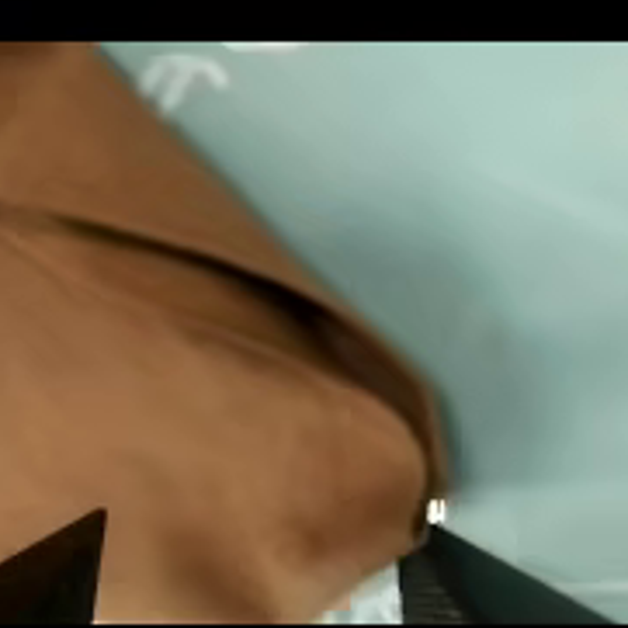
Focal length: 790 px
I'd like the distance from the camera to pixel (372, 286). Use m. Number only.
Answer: 0.157
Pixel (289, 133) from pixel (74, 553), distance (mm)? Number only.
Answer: 95
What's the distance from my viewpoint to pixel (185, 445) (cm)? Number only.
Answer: 19.7
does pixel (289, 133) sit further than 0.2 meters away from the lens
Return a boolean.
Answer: false
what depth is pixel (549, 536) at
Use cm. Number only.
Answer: 17.0
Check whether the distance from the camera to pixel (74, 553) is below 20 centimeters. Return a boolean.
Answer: true
